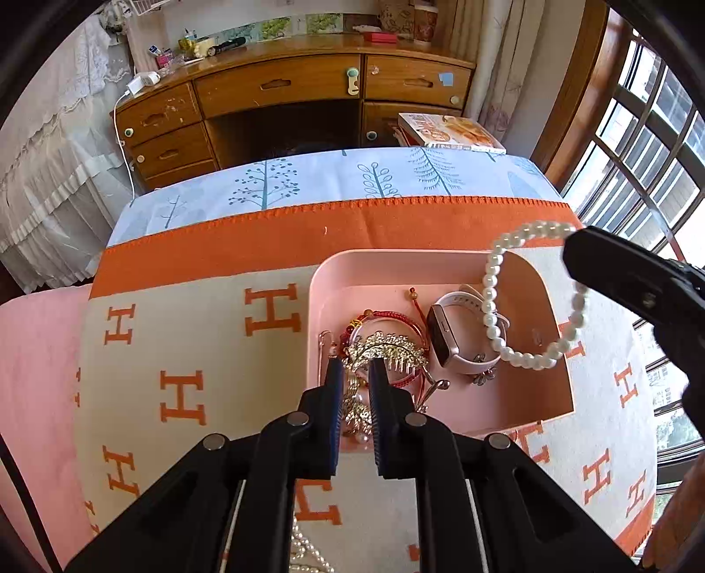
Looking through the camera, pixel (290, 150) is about 100.1 cm away.
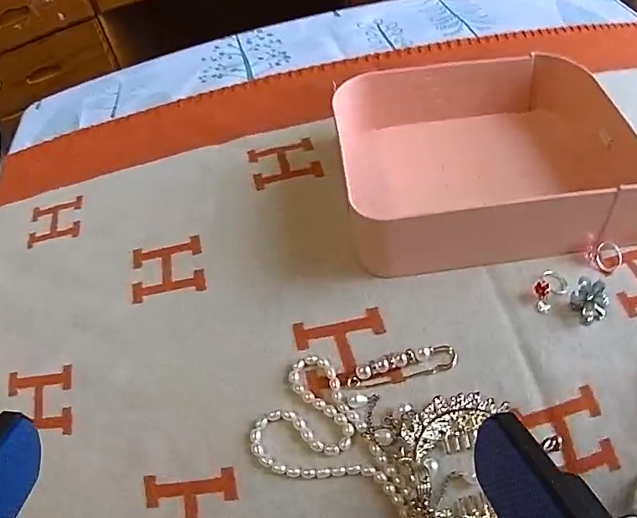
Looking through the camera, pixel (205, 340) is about 26.6 cm away.
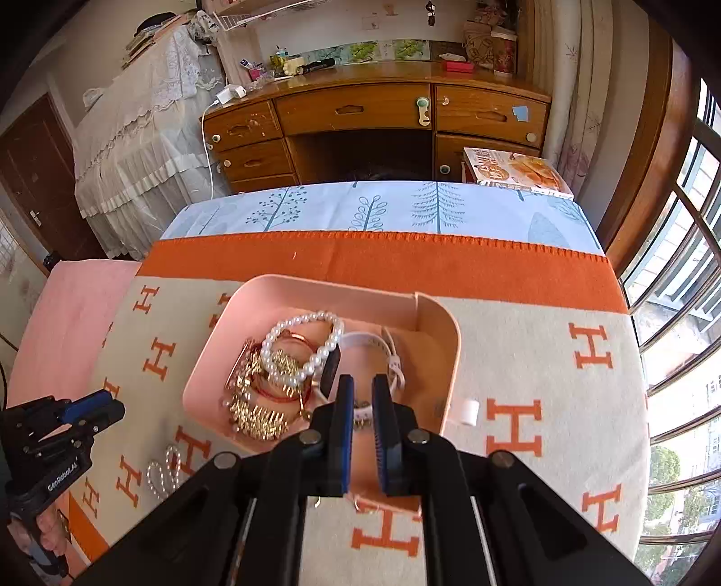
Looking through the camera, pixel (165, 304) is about 28.5 cm away.
